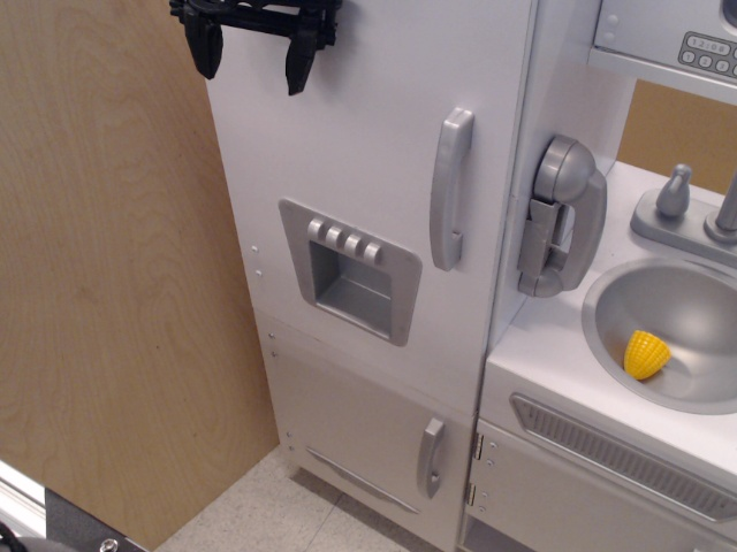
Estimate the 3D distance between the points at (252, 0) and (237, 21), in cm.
2.7
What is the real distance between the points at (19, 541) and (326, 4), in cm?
31.7
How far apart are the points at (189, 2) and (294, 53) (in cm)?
6.8
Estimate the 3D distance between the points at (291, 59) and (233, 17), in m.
0.043
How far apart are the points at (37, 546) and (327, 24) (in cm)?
31.6
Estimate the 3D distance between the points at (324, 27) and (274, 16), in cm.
3.1
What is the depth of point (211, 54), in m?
0.447
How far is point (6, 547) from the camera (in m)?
0.258
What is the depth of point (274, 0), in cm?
40.6
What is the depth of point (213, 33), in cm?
44.3
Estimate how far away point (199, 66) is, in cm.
44.9
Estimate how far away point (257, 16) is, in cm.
42.5
